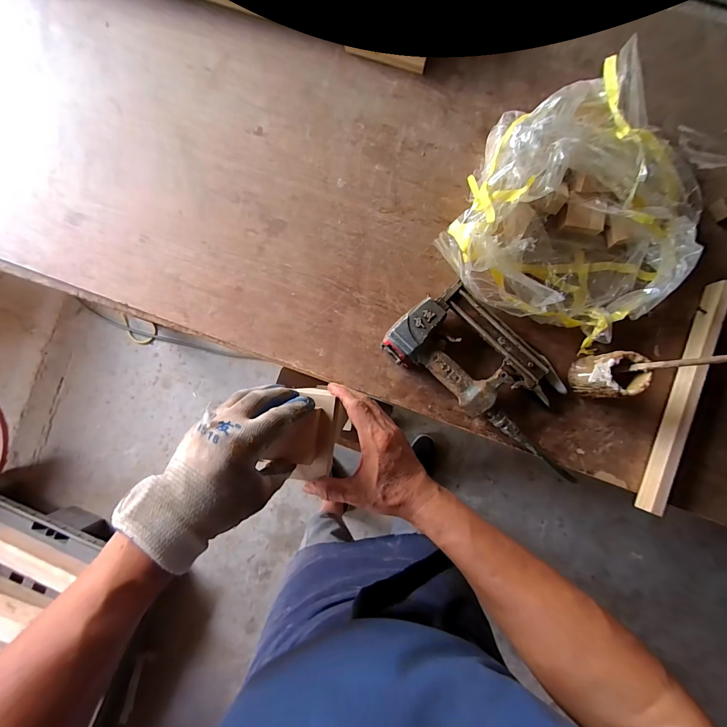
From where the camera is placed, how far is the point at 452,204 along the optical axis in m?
0.58

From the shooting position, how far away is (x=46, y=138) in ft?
1.98

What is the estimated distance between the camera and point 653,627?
1.07 metres

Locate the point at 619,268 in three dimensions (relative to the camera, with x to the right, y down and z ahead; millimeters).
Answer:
(420, -157, 552)

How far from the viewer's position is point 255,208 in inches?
23.14

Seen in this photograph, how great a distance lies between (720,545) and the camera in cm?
100.9

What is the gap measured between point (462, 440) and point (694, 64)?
1023 millimetres

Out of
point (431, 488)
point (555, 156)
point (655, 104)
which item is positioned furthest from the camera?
point (655, 104)

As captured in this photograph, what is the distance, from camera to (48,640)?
0.22 meters

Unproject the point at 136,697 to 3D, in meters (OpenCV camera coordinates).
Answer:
(-0.805, 1.185, 1.194)

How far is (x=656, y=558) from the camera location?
109.6 cm

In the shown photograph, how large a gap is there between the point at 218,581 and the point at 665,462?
138.5 cm

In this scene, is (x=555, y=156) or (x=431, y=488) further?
(x=555, y=156)

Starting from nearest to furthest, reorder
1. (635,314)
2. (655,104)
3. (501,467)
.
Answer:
(635,314) < (655,104) < (501,467)

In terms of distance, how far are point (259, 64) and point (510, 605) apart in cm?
87.6

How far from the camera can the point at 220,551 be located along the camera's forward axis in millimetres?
1233

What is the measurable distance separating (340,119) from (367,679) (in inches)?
29.31

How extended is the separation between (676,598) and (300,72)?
1756 mm

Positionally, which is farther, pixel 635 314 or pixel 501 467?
pixel 501 467

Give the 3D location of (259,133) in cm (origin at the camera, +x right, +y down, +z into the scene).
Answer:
(-18.4, -40.7, 59.6)

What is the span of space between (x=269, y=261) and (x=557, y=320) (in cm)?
48.1

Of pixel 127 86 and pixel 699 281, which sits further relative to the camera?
pixel 127 86

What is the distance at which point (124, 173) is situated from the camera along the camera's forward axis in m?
0.60
